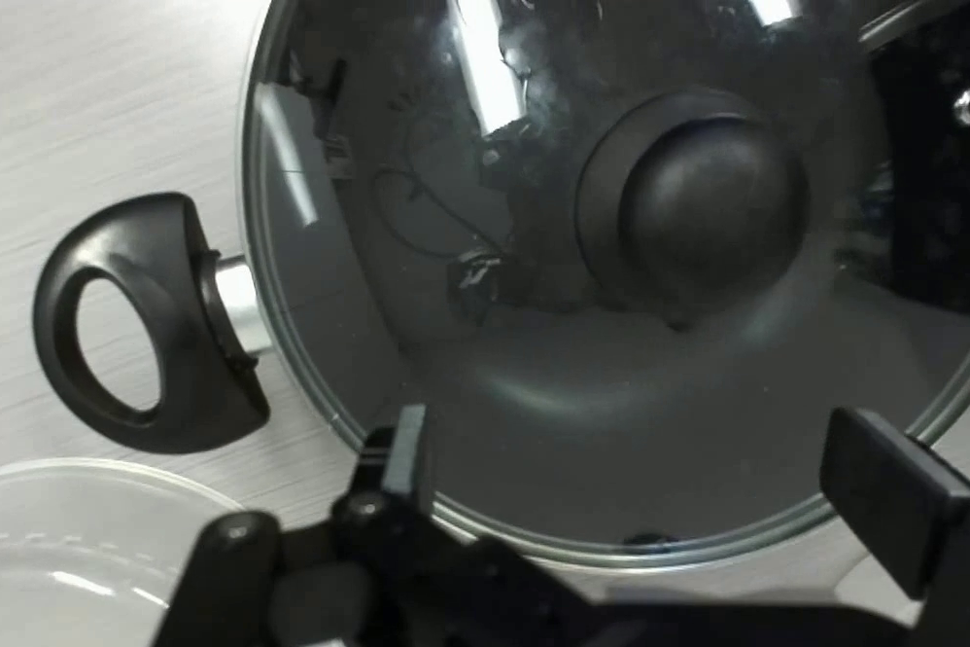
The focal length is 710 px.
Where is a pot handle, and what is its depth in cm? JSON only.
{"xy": [135, 246], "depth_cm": 21.4}
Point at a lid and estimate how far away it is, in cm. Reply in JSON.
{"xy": [649, 227], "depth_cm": 16.6}
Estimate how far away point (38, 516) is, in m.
0.316
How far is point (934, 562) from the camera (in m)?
0.125
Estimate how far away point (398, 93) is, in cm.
29.2
